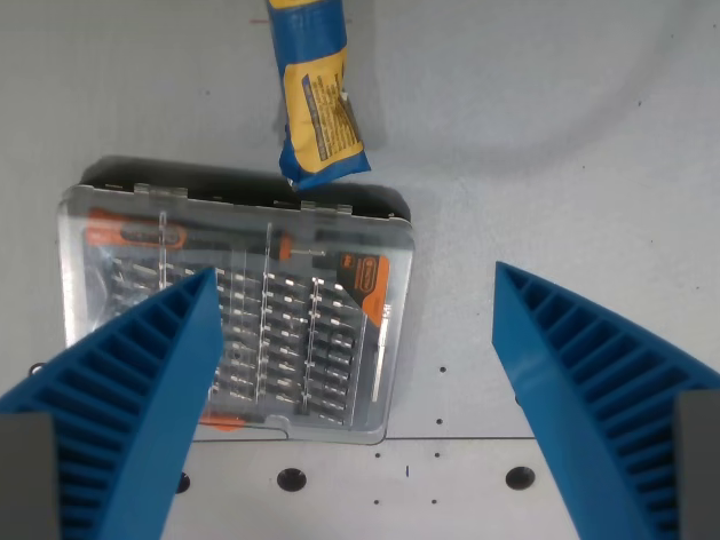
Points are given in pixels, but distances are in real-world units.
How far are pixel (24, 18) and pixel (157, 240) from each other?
0.113 m

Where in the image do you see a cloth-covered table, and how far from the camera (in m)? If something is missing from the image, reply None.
None

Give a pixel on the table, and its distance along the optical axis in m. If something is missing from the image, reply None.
(566, 119), 0.335 m

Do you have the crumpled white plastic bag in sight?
no

